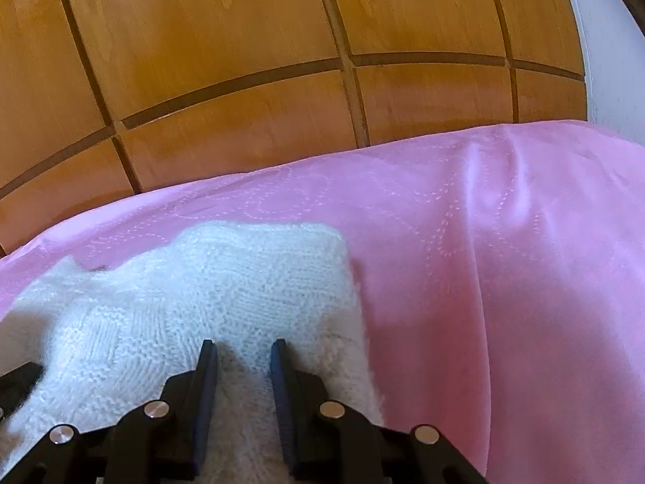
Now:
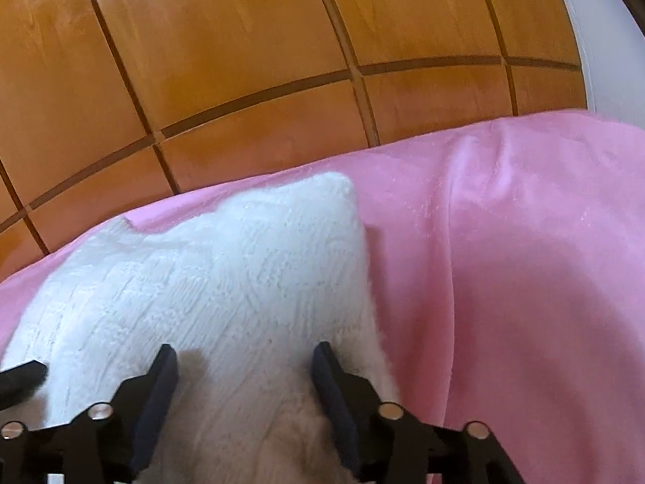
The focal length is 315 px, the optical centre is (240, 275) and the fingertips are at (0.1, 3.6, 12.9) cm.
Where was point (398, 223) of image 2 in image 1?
[405, 254]
